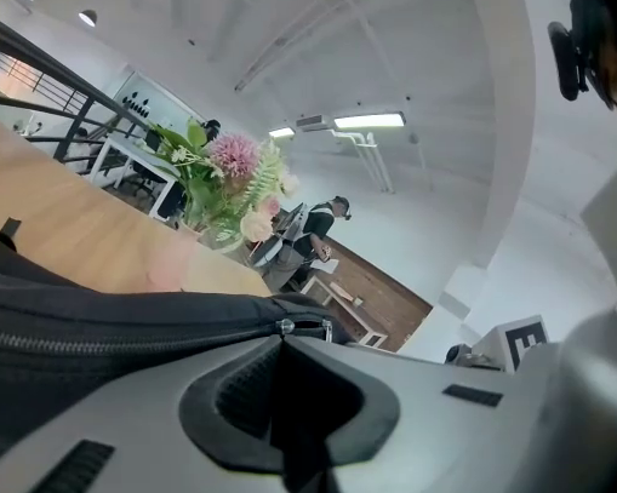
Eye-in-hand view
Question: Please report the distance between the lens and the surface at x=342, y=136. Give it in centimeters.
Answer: 273.9 cm

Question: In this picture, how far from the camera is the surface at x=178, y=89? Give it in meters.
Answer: 3.151 m

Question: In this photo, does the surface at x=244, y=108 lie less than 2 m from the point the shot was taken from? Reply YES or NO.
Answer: NO

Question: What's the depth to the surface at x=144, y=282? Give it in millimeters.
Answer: 242 mm

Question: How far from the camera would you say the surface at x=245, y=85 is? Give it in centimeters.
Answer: 364.5 cm

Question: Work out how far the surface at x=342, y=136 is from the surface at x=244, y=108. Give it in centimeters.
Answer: 367.6 cm

